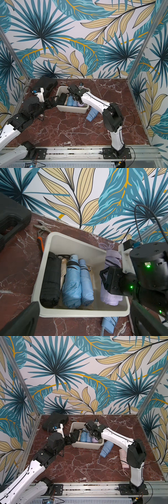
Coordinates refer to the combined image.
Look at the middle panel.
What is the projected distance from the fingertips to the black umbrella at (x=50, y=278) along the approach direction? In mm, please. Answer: 135 millimetres
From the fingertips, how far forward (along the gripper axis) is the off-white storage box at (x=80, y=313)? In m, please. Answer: 0.069 metres
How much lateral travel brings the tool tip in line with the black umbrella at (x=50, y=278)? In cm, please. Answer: 8.9 centimetres left
